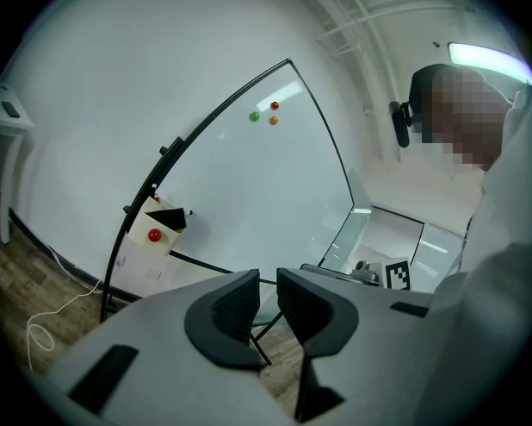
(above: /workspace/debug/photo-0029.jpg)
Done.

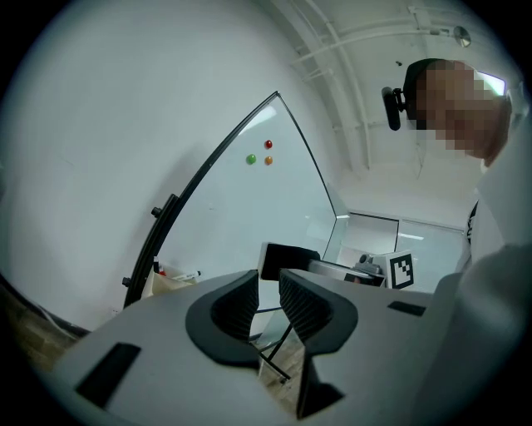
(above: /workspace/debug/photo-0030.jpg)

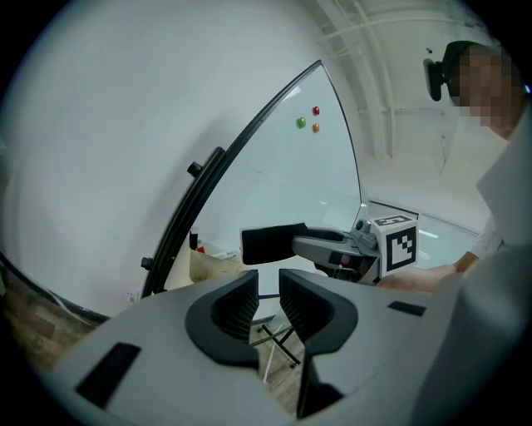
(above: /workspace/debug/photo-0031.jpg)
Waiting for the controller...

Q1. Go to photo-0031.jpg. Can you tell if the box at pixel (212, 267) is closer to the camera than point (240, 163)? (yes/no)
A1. yes

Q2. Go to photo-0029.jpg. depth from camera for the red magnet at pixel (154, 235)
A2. Seen from the camera, the red magnet at pixel (154, 235) lies at a depth of 9.3 inches.

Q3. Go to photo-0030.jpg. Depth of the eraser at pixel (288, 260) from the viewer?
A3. Relative to the camera, the eraser at pixel (288, 260) sits at a depth of 7.0 inches.

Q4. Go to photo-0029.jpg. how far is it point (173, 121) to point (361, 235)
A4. The actual distance between point (173, 121) and point (361, 235) is close to 100.3 inches.

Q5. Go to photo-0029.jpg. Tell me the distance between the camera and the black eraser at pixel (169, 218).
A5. The camera sees the black eraser at pixel (169, 218) at a depth of 10.7 inches.

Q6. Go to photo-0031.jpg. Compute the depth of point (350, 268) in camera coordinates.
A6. Point (350, 268) is at a depth of 5.6 inches.

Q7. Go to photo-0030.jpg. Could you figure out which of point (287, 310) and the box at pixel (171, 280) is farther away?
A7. Out of point (287, 310) and the box at pixel (171, 280), the one further from the camera is the box at pixel (171, 280).

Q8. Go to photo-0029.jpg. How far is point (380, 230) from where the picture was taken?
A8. The picture puts point (380, 230) at a depth of 67.5 inches.

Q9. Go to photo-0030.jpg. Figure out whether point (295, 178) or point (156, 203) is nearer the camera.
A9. For point (156, 203) versus point (295, 178), closer to the camera is point (156, 203).

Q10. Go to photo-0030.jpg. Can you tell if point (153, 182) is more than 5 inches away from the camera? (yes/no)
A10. yes

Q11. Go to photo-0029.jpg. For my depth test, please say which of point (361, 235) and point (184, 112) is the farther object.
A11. Checking point (361, 235) against point (184, 112), the farther from the camera turns out to be point (361, 235).

